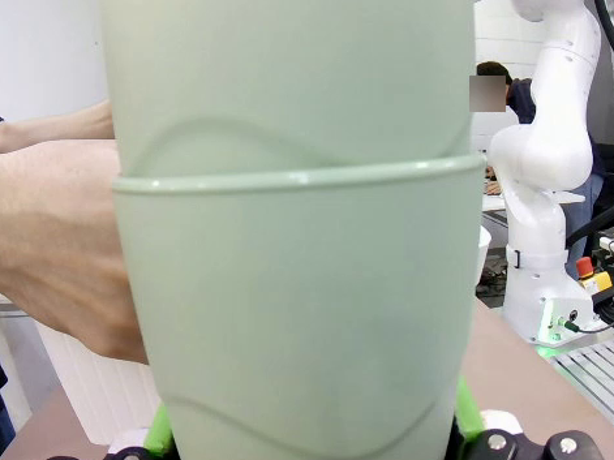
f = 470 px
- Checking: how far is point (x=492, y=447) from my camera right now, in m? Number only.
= 0.092
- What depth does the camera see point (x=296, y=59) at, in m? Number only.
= 0.062
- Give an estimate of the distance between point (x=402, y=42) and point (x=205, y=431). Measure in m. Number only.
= 0.076
